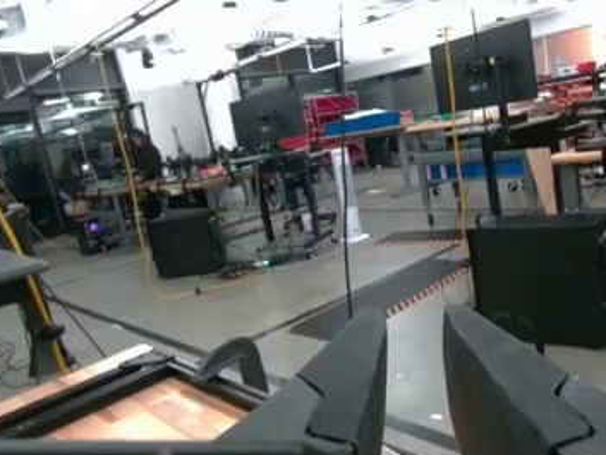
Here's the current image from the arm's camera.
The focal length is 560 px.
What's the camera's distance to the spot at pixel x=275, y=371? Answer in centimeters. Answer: Approximately 263.5 cm
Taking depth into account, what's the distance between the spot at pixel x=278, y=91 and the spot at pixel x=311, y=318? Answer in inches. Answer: Approximately 82.2 in
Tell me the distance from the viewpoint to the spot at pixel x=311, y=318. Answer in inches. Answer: Approximately 127.0 in
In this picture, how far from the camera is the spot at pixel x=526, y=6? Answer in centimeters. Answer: Approximately 473.7 cm
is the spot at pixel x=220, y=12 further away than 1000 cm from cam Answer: Nope
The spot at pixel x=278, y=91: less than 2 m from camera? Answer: Nope
